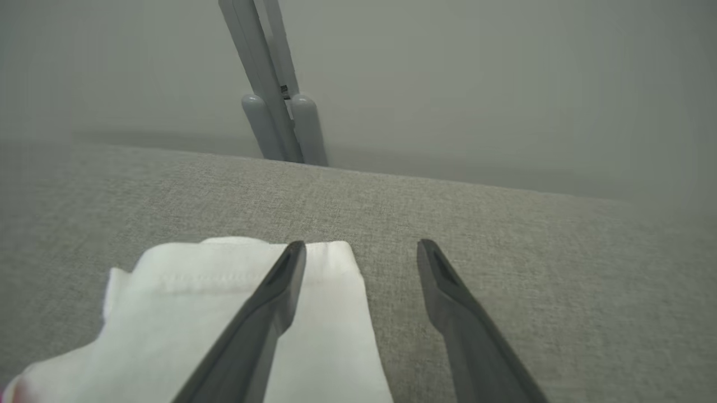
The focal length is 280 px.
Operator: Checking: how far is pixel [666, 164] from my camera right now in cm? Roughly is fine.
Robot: roughly 33 centimeters
